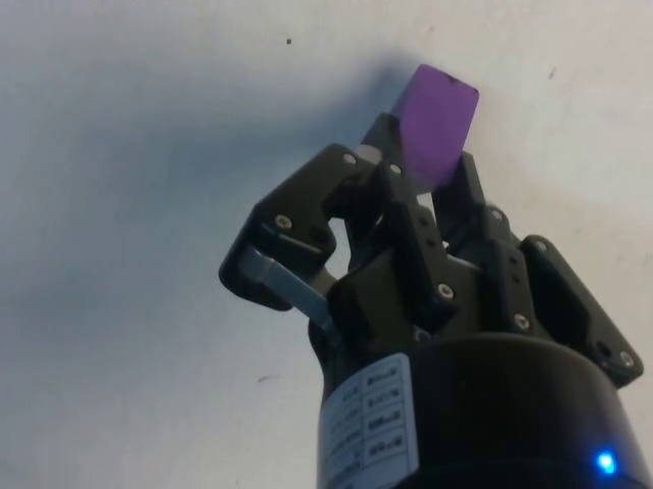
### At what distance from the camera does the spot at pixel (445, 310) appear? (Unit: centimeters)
About 14.2 centimeters

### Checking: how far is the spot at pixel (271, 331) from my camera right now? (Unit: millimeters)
About 372 millimeters

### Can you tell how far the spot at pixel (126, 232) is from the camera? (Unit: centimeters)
About 32.3 centimeters

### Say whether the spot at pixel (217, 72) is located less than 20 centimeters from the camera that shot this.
No

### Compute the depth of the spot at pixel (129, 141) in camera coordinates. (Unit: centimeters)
About 29.0 centimeters

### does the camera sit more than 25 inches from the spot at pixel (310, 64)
No

